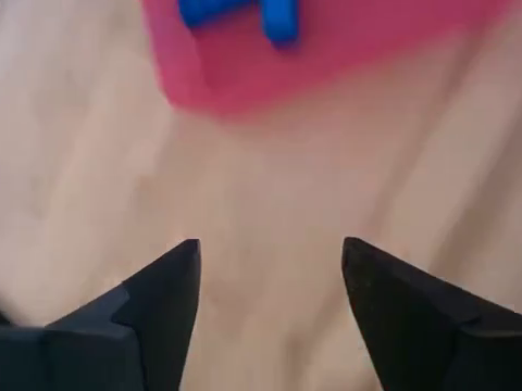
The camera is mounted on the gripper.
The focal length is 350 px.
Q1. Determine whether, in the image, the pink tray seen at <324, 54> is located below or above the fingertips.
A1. In the image, the pink tray seen at <324, 54> is above the fingertips.

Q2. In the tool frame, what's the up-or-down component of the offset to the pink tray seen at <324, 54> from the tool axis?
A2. Moving 68 millimetres up aligns it.

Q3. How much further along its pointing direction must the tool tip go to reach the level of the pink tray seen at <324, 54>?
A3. Approx. 197 millimetres.

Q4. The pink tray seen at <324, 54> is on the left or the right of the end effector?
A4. Right.

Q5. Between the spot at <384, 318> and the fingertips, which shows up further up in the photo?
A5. The fingertips are further up in the photo.

